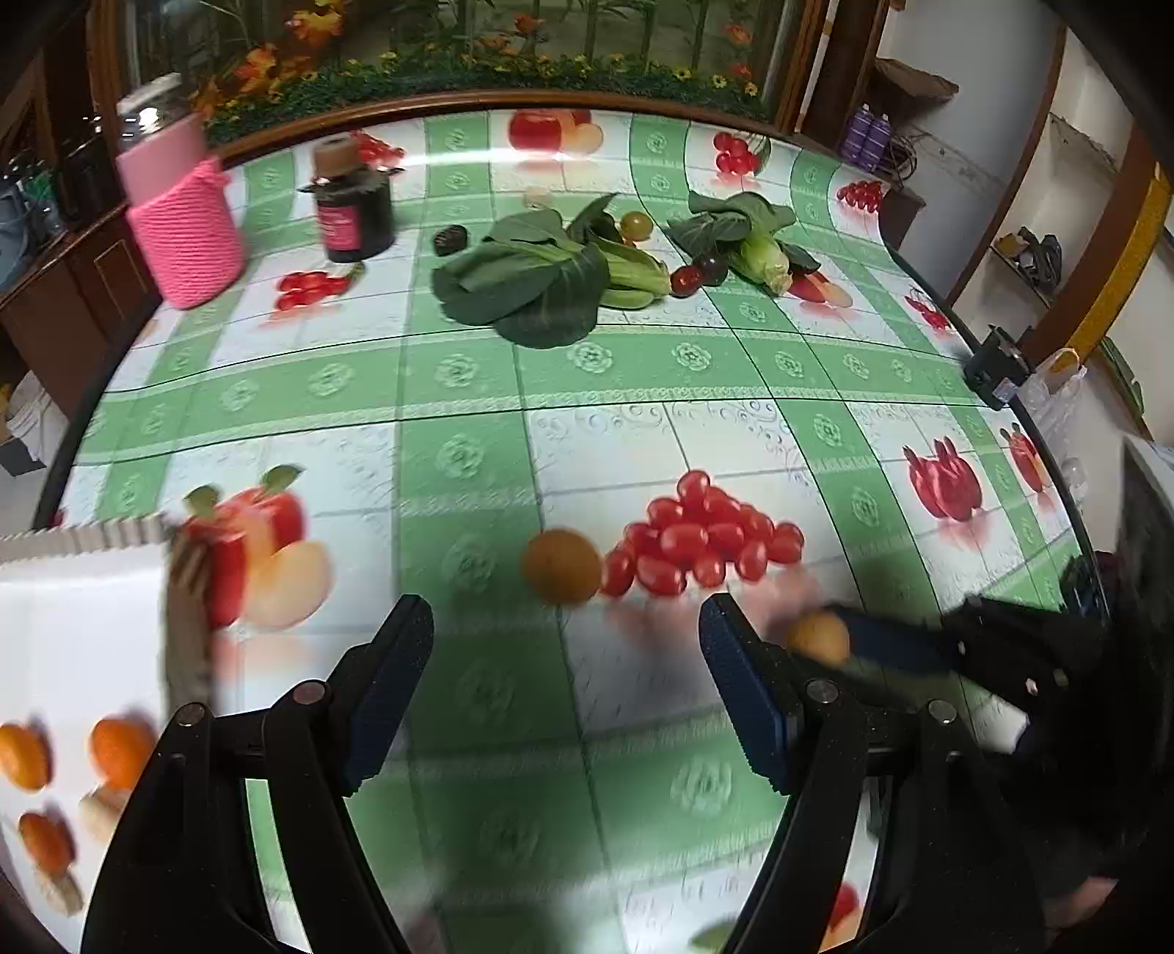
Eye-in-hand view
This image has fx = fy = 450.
Tap the brown round fruit at (560,561) on its right side, camera view. Does the brown round fruit at (560,561) end up farther or closer, relative to the dark jar at (356,227)?
Answer: closer
A curtain is raised over the photo from its bottom edge. Which of the brown round fruit at (560,561) or the dark jar at (356,227) gets covered first?
Answer: the brown round fruit
From the camera's view, which of left or right makes the statement 'the brown round fruit at (560,561) lies to the ___ of the dark jar at (356,227)' untrue?
Answer: left
Suppose a depth-based mist overlay is applied to the picture. Which of the brown round fruit at (560,561) or the dark jar at (356,227) would be hidden more by the mist?
Answer: the dark jar
